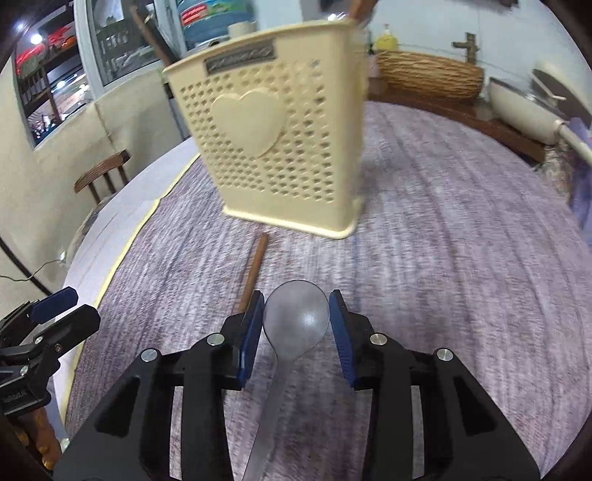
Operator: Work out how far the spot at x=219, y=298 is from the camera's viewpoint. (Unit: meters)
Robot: 0.157
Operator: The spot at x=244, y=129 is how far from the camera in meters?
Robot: 0.138
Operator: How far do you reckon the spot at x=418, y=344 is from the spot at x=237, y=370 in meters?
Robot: 0.109
